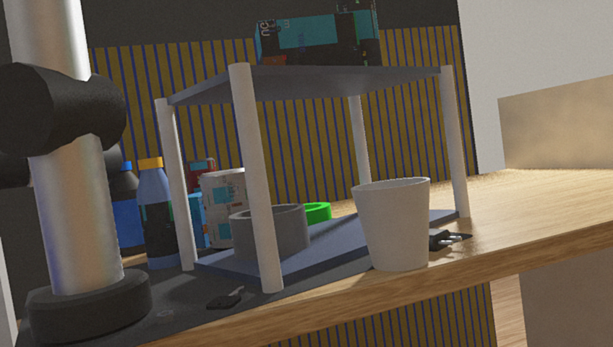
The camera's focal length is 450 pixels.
Operator: farther from camera: the box at (309, 40) or the key at (225, 301)?
Robot: The box
Operator: If you stretched a string from the box at (309, 40) straight to the spot at (366, 95), how long would it be in inches?
Robot: 26 inches
Operator: Kindly provide the distance between the bottle at (157, 215) and the key at (225, 301). (in inches)
Robot: 9 inches
